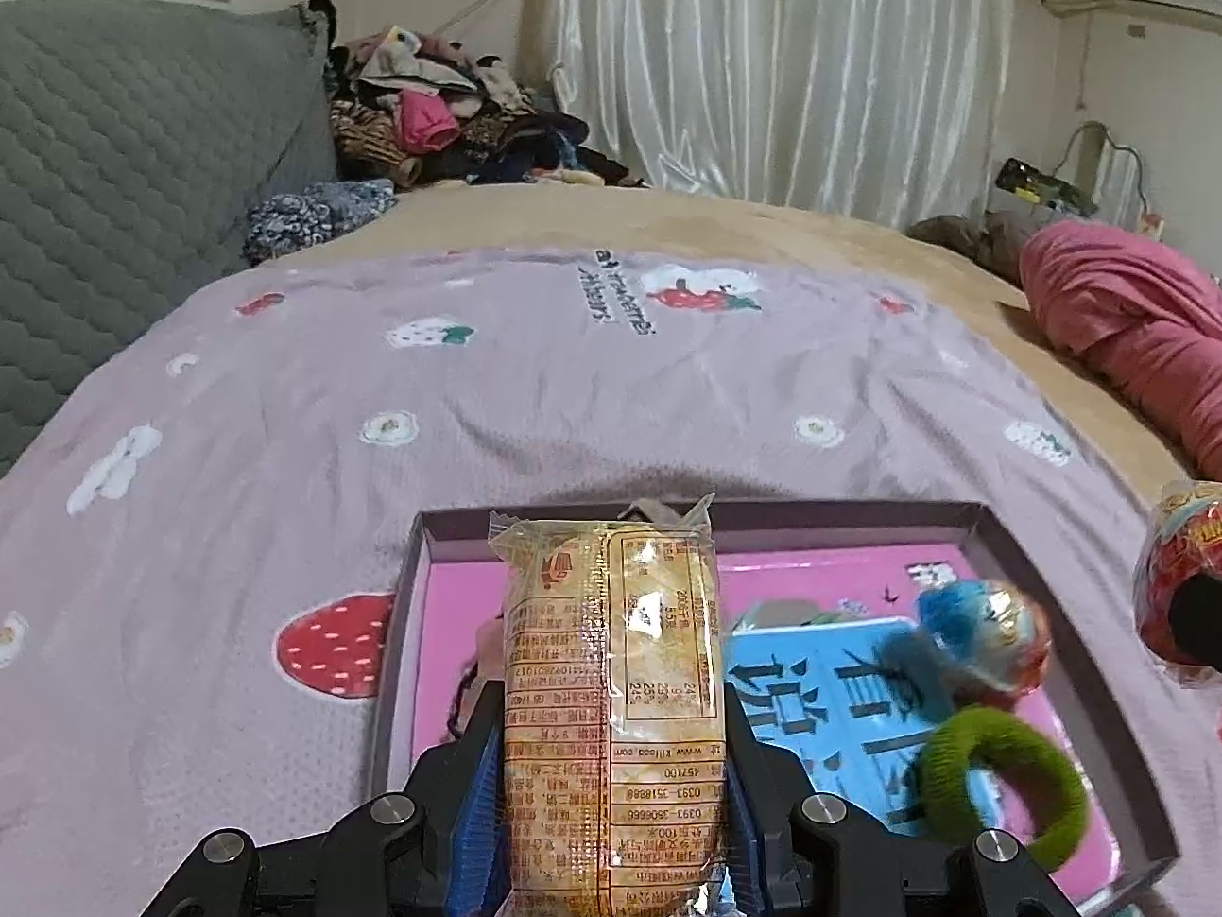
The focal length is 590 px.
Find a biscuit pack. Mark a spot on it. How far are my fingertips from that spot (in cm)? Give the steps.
Where the fingertips would meet: at (613, 698), depth ≈ 13.1 cm
Biscuit pack: at (613, 711), depth ≈ 9.7 cm
Ahead = object depth - fingertip depth = 9.7 - 13.1 = -3.4 cm
Right of the fingertips ≈ 0.0 cm
Down from the fingertips ≈ -0.7 cm
Total distance = √(ahead² + right² + down²) = √((-3.4)² + 0.0² + (-0.7)²) = 3.5 cm
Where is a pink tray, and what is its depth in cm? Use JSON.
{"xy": [1037, 742], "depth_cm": 18.4}
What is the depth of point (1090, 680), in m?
0.204
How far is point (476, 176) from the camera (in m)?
1.295
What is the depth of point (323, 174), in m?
1.050
